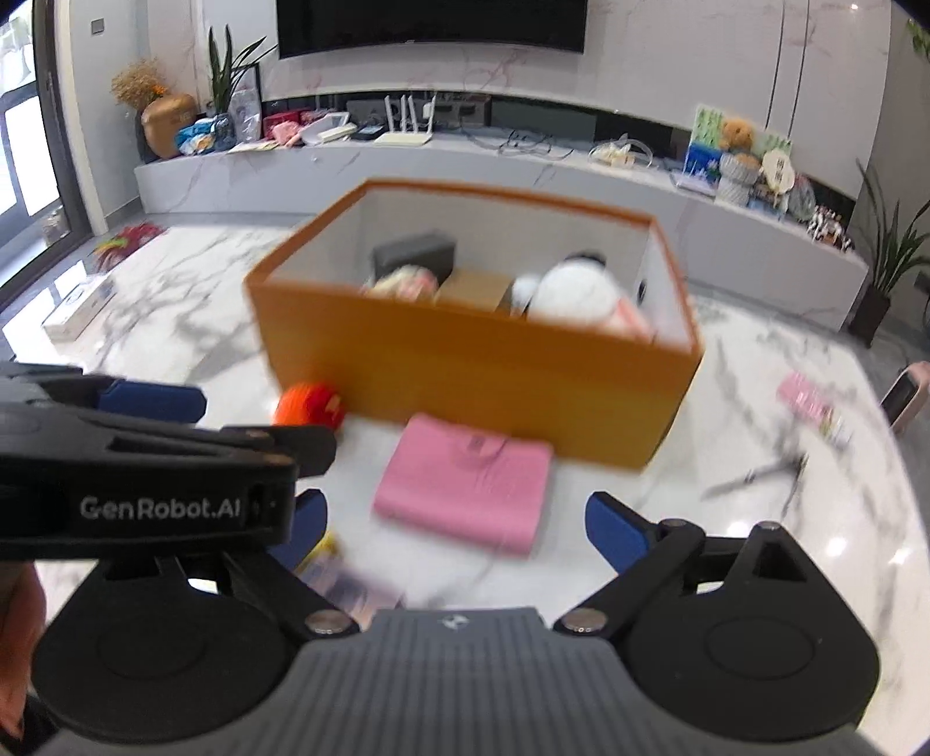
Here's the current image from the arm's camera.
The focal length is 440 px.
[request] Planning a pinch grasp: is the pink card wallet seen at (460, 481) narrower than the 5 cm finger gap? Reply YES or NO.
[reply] NO
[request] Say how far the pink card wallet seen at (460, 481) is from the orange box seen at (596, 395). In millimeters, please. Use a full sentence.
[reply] A string stretched from the pink card wallet seen at (460, 481) to the orange box seen at (596, 395) would measure 100 mm.
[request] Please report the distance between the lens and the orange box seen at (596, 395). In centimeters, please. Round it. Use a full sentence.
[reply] Measured from the camera, the orange box seen at (596, 395) is 26 cm away.
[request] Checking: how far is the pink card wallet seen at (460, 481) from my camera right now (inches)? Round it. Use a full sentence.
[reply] The pink card wallet seen at (460, 481) appears at a camera distance of 11 in.
